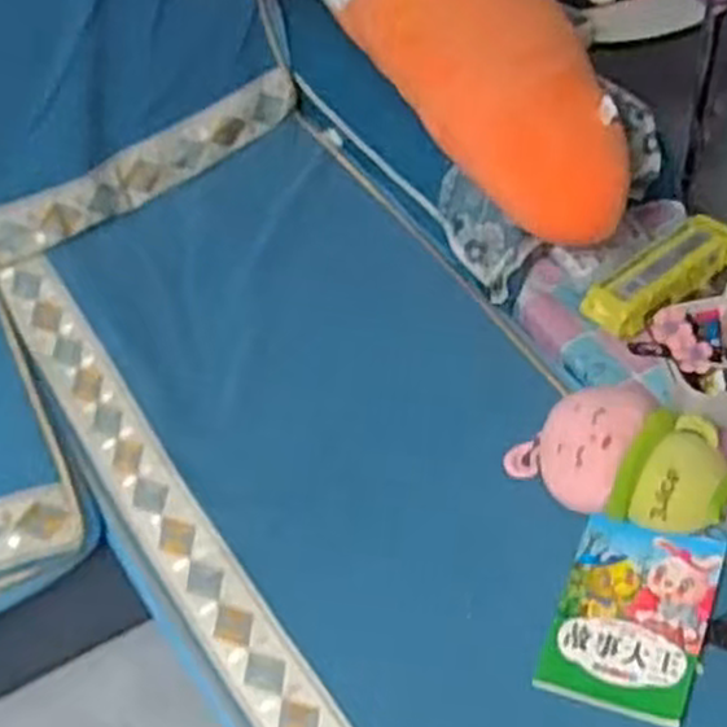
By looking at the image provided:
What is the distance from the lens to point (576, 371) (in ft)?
4.676

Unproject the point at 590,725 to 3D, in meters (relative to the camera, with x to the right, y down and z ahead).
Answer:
(0.262, 0.417, 1.084)

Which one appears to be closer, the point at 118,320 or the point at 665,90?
the point at 118,320

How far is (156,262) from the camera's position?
5.448ft

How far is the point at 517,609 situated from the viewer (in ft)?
3.924

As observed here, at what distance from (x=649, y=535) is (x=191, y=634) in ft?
1.969

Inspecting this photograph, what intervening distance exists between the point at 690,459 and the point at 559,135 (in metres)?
0.442

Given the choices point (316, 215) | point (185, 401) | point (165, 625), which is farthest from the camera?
point (316, 215)

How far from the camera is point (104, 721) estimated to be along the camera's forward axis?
1.588 meters

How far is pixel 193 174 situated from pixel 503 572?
36.04 inches

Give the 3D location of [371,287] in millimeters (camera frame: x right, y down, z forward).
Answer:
(16, -110, 1559)

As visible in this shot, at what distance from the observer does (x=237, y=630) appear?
121.2cm

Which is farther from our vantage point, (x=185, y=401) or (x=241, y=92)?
(x=241, y=92)

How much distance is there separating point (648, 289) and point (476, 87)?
0.359 metres

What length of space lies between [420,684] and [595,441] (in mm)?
369

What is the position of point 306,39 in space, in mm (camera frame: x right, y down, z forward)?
(-88, -530, 1795)

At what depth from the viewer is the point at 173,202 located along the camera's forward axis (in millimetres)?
1756

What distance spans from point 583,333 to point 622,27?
0.638m

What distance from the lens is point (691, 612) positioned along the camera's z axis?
113.7cm

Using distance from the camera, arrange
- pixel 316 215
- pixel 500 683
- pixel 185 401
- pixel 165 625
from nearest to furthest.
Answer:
pixel 500 683, pixel 165 625, pixel 185 401, pixel 316 215

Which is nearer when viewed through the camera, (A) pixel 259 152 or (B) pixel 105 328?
(B) pixel 105 328

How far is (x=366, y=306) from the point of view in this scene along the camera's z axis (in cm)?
153.9

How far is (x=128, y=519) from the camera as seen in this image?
1384 millimetres
